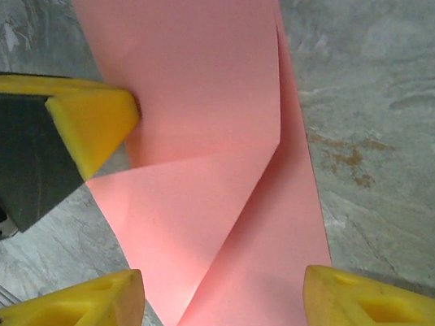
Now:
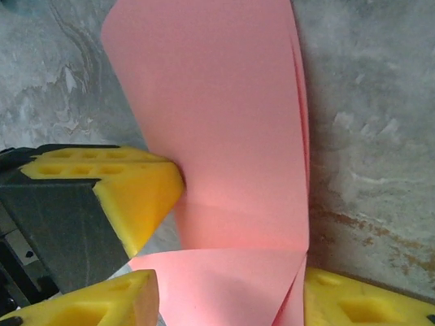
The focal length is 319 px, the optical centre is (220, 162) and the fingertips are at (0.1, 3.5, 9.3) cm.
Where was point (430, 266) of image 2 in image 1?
[352, 160]
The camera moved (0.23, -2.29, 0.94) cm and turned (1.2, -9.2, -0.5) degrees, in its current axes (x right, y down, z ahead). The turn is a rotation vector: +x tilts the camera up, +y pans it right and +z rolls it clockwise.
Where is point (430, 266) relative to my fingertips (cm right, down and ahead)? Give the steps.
In image 1: (352, 160)
Lens distortion: small
With the camera's turn undone = (352, 160) rotated by (-1.2, 9.2, 0.5) degrees = (417, 168)
Parallax in y = 168 - 266 = -98 px
Pixels from centre = 168 - 162 = 6 px
Depth = (focal length · move down - pixels from centre · move ahead) / parallax = (319 · (-2.29) - 6 · 0.94) / (-98) = (-730.51 - 5.64) / (-98) = -736.15 / (-98) = 7.5 cm
Right of the camera = (x - centre x) · depth / focal length = (430 - 220) · 7.5 / 319 = 4.9 cm
Down from the camera = (y - centre y) · depth / focal length = (266 - 162) · 7.5 / 319 = 2.4 cm
From the fingertips = (right, down, depth) - fingertips = (4.9, 2.4, 7.5) - (0.1, 3.5, 9.3) = (4.8, -1.1, -1.8) cm
Is that point where the fingertips would close? maybe
